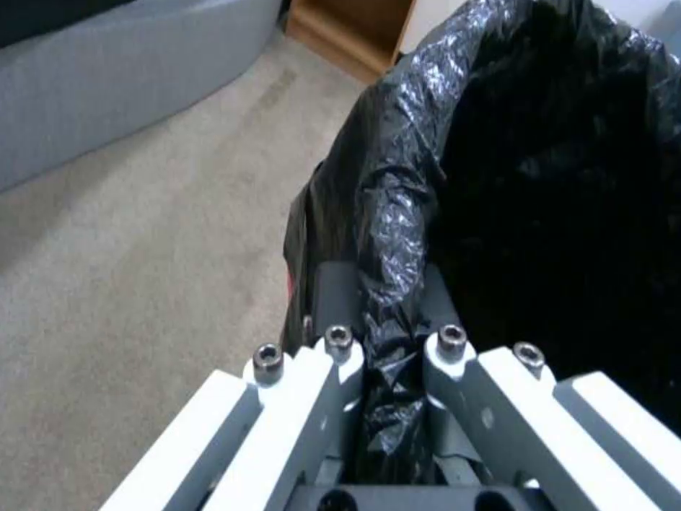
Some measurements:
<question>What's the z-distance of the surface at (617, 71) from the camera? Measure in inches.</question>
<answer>6.0 inches</answer>
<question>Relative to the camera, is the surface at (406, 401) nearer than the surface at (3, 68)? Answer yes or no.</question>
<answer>Yes</answer>
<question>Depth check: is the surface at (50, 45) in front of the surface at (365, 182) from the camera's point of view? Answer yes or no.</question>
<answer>No</answer>
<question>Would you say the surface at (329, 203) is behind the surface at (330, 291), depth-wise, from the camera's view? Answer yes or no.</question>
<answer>Yes</answer>
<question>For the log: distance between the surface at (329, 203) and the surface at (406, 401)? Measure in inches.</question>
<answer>2.8 inches</answer>
